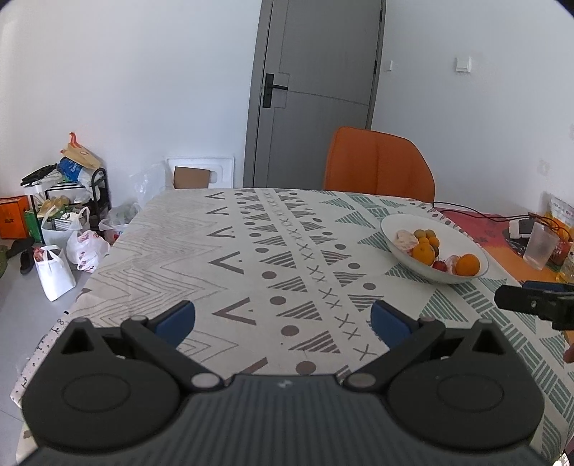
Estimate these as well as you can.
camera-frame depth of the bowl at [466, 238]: 41.8 centimetres
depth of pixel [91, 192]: 133.9 centimetres
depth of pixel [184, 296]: 27.2 centimetres
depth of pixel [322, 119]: 166.7 centimetres
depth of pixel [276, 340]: 24.1 centimetres
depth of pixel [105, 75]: 118.2 centimetres
